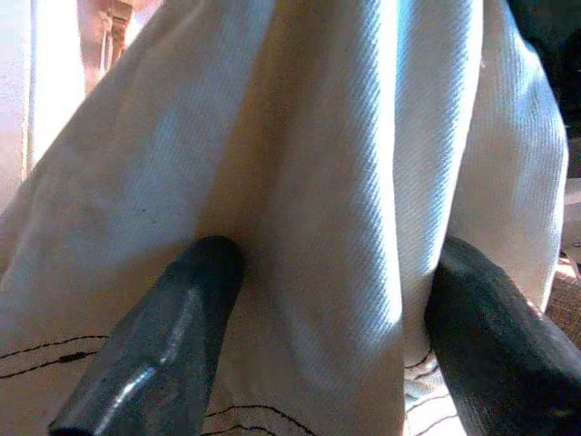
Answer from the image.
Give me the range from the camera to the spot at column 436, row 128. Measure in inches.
The depth of the spot at column 436, row 128 is 2.9 in.
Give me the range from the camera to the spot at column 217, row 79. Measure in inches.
The depth of the spot at column 217, row 79 is 3.1 in.
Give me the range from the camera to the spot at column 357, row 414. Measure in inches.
The depth of the spot at column 357, row 414 is 2.8 in.
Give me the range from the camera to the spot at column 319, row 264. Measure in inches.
The depth of the spot at column 319, row 264 is 3.0 in.
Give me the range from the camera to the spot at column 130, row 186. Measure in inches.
The depth of the spot at column 130, row 186 is 3.4 in.
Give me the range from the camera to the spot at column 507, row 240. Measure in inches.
The depth of the spot at column 507, row 240 is 3.7 in.
